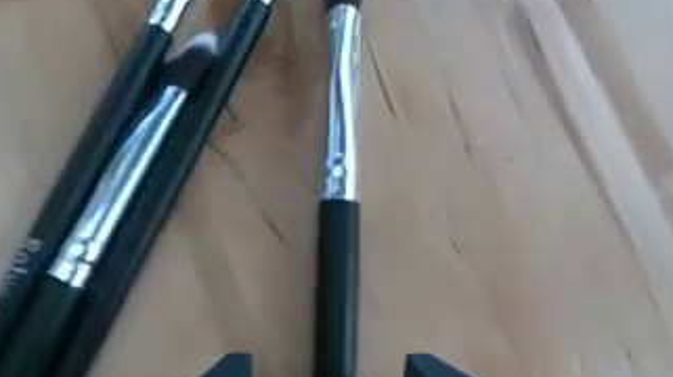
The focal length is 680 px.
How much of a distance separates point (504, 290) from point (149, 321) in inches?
2.63

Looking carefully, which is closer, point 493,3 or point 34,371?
point 34,371

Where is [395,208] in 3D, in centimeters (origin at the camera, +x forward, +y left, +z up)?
(13.3, -1.1, -0.4)

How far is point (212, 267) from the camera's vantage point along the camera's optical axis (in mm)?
122

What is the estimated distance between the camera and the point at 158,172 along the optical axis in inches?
4.80

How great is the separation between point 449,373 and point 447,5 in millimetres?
86

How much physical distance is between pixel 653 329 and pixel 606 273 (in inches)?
0.55

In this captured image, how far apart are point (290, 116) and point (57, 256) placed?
5.2cm

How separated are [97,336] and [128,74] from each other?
0.160ft

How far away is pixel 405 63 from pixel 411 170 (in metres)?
0.023

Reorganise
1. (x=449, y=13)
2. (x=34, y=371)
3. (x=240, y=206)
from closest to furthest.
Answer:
(x=34, y=371)
(x=240, y=206)
(x=449, y=13)

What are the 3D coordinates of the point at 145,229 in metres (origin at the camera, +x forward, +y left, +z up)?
(0.118, 0.034, -0.007)

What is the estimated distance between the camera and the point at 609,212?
0.144 meters

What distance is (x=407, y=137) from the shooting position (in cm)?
13.9

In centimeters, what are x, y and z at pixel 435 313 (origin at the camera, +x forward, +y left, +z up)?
(12.8, -1.8, -2.3)

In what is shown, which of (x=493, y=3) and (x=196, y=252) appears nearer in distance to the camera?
(x=196, y=252)

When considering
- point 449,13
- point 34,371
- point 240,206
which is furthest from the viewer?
point 449,13

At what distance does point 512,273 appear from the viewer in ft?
0.440

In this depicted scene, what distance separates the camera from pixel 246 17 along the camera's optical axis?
0.451 ft

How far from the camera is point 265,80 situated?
137 mm

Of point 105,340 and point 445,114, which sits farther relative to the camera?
point 445,114

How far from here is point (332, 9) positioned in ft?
0.475

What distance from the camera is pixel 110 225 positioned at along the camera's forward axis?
116 mm
